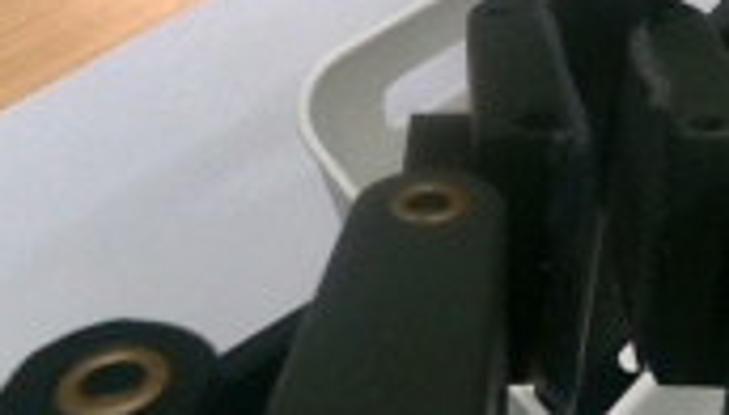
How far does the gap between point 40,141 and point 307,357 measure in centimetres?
30.0

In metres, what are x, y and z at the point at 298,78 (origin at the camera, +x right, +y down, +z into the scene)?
(-0.023, -0.048, 0.343)

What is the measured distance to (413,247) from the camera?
76mm

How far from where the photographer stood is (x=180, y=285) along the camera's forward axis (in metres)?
0.308

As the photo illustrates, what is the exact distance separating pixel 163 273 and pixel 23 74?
5.02 inches

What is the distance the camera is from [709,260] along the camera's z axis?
0.280ft

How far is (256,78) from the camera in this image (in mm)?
346

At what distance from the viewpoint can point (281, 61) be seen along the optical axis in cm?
34.8

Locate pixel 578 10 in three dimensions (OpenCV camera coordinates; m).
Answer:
(0.025, -0.023, 0.104)

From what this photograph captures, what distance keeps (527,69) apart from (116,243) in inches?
9.64

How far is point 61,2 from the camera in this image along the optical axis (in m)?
0.403

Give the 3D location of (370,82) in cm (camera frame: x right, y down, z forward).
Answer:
(0.2, -3.3, 24.0)

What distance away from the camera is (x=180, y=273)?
31.0cm

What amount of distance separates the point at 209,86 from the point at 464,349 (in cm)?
29.4

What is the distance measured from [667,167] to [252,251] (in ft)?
0.780

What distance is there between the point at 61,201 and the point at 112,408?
0.910ft

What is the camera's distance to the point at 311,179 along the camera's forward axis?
0.322m

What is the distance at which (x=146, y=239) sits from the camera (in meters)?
0.318
